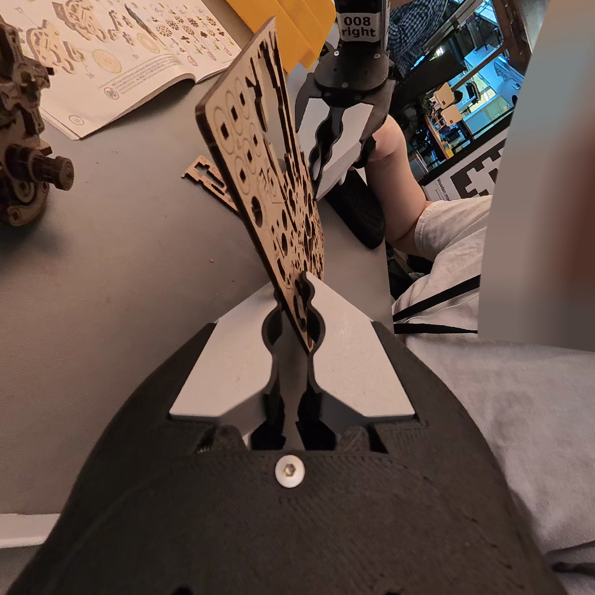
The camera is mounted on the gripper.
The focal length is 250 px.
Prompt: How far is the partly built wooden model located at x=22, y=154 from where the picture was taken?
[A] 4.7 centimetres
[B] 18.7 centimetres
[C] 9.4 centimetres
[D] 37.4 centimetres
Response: [C] 9.4 centimetres

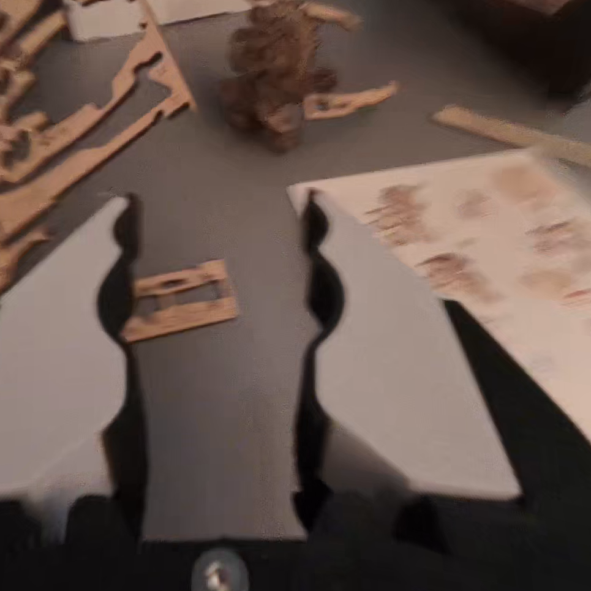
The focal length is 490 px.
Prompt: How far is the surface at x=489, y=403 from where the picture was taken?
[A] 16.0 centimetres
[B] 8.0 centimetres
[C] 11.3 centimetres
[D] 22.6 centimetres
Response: [B] 8.0 centimetres

